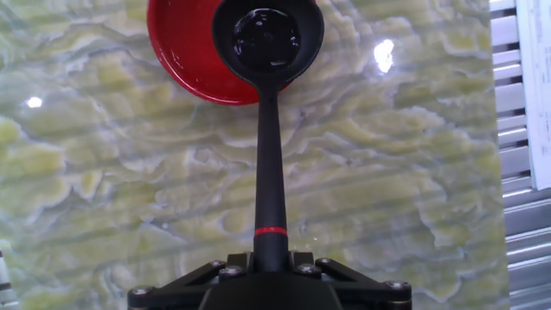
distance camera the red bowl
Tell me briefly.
It's 0.402 meters away.
